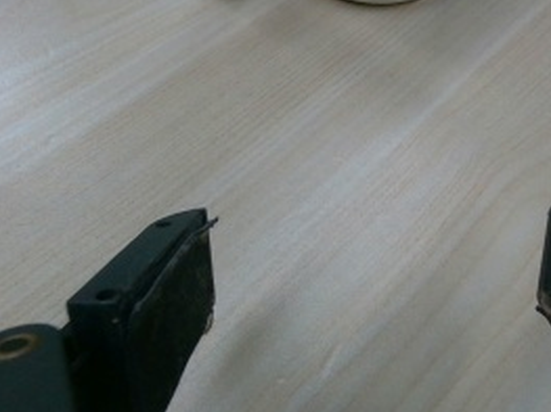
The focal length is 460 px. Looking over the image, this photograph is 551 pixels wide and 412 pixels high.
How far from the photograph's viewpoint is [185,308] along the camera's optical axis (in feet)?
0.280

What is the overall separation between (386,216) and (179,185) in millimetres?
66

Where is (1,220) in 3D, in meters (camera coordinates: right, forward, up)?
(-0.081, 0.149, -0.004)

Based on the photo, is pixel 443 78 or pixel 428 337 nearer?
pixel 428 337

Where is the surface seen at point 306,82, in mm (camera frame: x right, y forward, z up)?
(12, 167, 46)

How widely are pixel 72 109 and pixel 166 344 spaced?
0.391ft

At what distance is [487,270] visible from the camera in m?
0.125

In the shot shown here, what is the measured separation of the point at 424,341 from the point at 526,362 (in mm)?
27

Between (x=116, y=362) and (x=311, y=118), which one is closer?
(x=116, y=362)

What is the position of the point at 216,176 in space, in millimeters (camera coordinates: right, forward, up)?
(-18, 150, 9)

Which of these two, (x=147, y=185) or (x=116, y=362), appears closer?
(x=116, y=362)

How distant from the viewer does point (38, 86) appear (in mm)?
176

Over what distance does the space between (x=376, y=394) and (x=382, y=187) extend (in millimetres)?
62

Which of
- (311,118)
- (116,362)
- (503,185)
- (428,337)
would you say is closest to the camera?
(116,362)

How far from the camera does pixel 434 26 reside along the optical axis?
0.178 metres

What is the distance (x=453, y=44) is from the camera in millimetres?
172

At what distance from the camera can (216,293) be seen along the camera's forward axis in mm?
131

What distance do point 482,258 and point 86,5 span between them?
0.602 ft

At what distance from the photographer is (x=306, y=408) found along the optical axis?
0.113m

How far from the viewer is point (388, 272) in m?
0.128

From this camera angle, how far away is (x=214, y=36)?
0.600 ft

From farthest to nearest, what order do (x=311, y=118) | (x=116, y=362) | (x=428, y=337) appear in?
(x=311, y=118)
(x=428, y=337)
(x=116, y=362)

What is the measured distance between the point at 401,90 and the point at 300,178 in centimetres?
5.3
